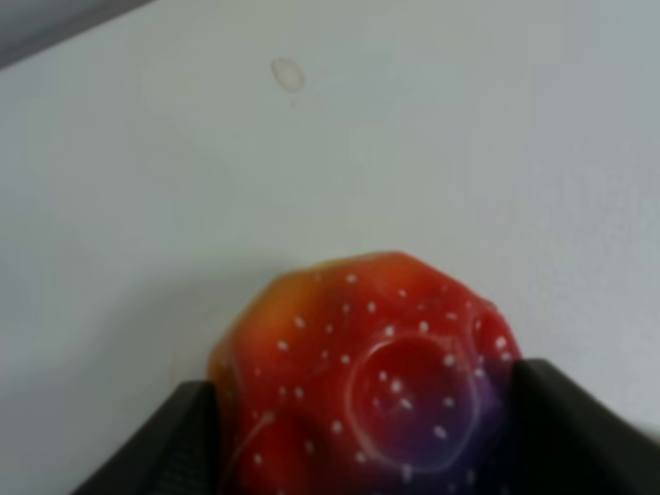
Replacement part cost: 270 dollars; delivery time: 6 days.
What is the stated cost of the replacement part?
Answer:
270 dollars
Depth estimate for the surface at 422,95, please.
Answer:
0.171 metres
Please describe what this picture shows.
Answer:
The picture shows a rounded red and orange object with darker purple areas and pale dots, positioned between dark gripper fingers against a plain, pale grey surface bearing a small mark.
